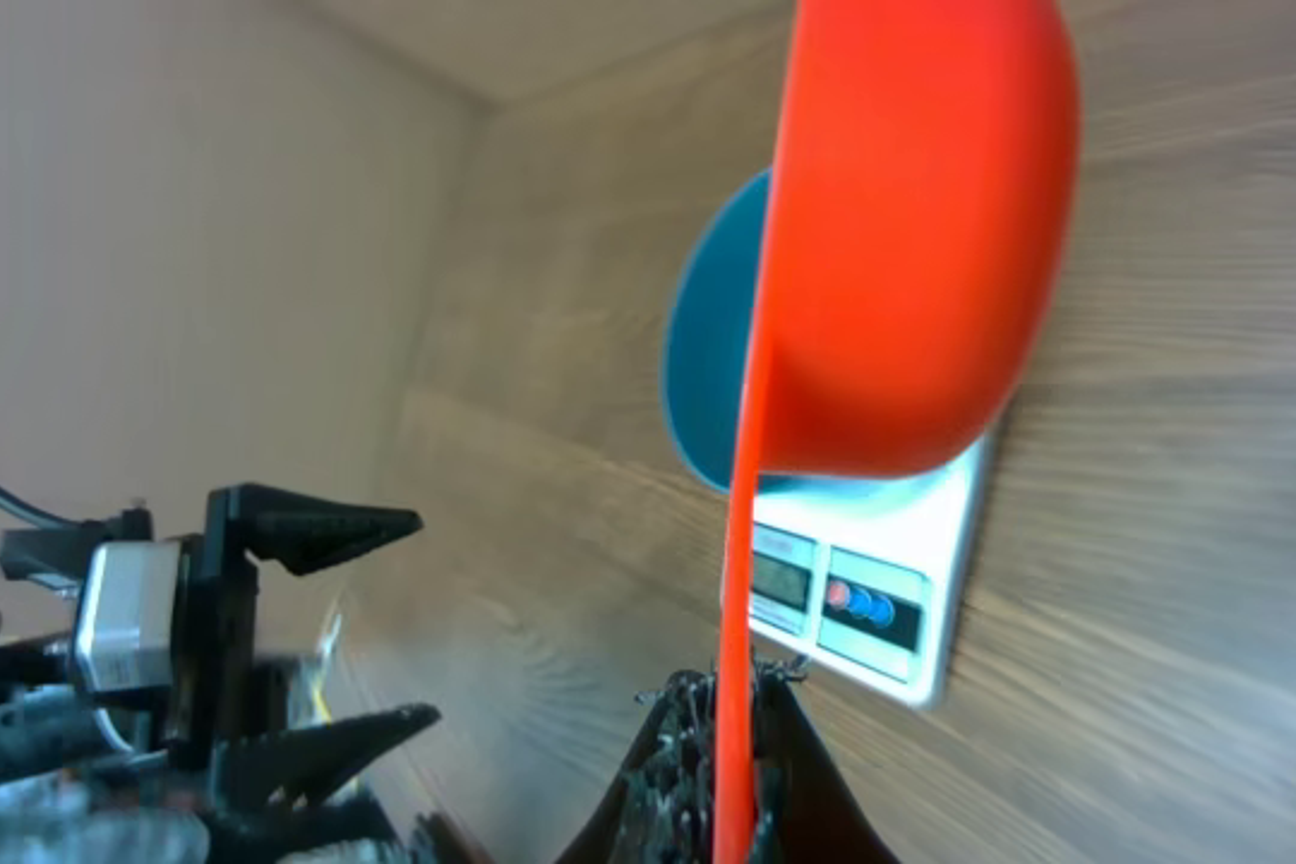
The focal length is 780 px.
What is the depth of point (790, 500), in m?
0.441
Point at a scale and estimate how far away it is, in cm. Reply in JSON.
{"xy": [862, 541], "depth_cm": 40.0}
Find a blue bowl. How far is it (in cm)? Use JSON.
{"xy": [718, 284], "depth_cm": 42.9}
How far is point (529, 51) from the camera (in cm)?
81.3
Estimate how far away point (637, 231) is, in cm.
67.8
